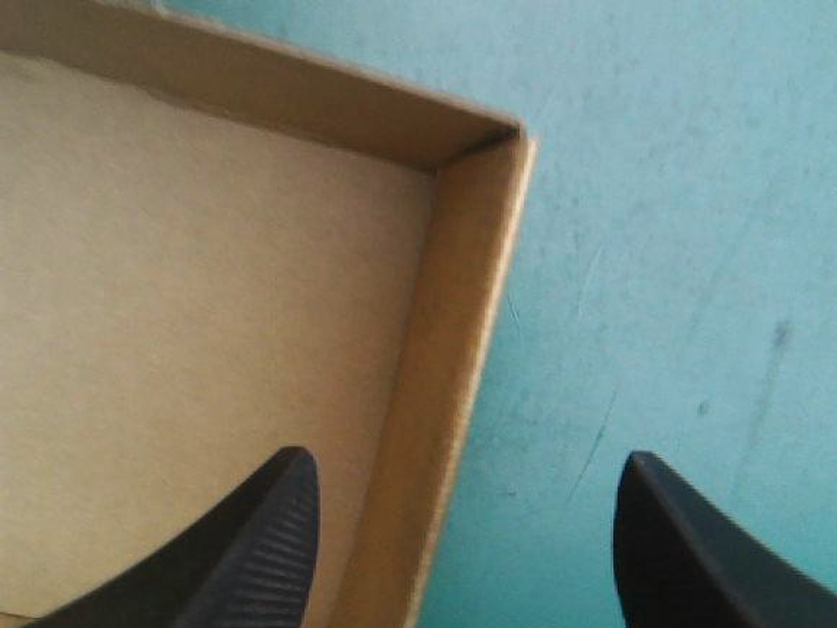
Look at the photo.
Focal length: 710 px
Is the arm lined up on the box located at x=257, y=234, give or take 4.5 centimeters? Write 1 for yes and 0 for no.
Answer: 0
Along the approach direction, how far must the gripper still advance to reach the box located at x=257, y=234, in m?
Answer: roughly 0.120 meters
